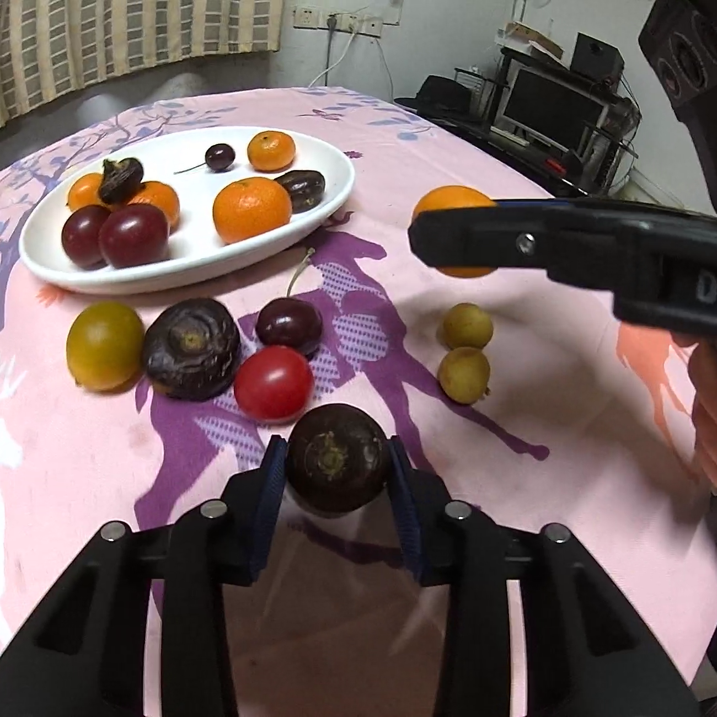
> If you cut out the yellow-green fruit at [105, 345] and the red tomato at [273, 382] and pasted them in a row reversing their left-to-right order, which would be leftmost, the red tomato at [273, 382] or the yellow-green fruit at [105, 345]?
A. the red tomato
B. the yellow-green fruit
A
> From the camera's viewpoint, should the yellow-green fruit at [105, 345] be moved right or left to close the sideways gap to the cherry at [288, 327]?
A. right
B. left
A
